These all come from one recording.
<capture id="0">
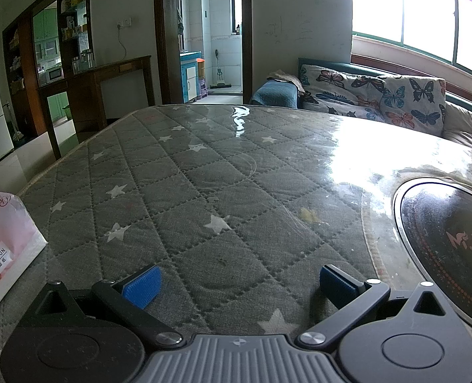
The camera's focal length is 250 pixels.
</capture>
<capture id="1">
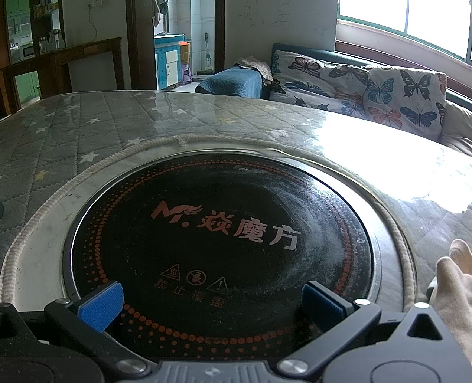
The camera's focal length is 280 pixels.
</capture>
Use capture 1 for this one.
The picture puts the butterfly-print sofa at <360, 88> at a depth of 1.434 metres.
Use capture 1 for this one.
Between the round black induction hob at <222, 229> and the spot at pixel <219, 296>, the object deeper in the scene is the round black induction hob at <222, 229>.
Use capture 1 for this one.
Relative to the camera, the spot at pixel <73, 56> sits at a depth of 1.506 metres.
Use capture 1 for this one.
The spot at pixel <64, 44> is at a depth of 1.997 metres.
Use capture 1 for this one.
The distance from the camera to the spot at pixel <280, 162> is 0.282 metres.
